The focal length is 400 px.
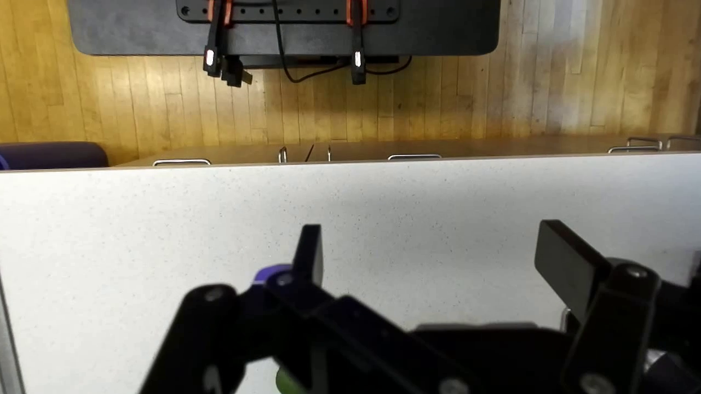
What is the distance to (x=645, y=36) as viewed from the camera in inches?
55.56

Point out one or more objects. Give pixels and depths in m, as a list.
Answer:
- wood floor [438,98]: 1.406 m

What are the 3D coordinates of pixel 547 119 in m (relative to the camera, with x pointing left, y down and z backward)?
(-0.697, -0.281, -1.443)

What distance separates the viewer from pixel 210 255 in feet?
2.123

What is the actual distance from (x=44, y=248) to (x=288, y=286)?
2.283 feet

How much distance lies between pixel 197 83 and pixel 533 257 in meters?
1.172

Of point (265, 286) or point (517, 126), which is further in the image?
point (517, 126)

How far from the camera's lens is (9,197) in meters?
0.607

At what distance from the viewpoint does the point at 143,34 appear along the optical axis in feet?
1.775

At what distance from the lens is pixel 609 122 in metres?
1.456

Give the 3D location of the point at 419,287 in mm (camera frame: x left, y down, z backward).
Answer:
(-113, 154, -687)

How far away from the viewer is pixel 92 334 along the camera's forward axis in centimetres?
66.3

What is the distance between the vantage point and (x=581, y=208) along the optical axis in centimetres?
67.5

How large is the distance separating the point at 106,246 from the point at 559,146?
111.1 cm

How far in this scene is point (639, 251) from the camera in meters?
0.699

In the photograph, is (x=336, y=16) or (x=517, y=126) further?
(x=517, y=126)

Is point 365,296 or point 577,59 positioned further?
point 577,59

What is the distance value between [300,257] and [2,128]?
1726 millimetres
